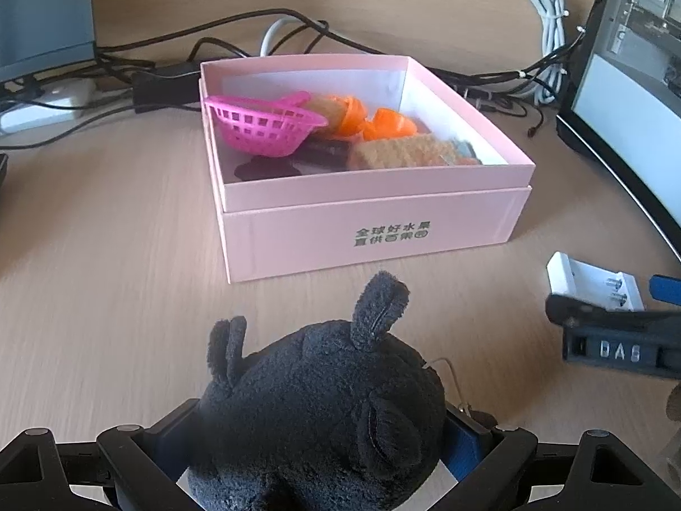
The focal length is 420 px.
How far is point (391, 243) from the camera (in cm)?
25.2
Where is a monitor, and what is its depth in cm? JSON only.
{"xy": [13, 25], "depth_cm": 23.0}
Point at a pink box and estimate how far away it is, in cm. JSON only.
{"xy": [312, 220], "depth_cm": 22.3}
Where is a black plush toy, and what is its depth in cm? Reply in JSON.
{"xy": [328, 420], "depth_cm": 10.3}
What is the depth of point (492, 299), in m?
0.251
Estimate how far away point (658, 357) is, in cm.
14.3
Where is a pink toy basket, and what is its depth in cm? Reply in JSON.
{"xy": [256, 127], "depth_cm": 23.3}
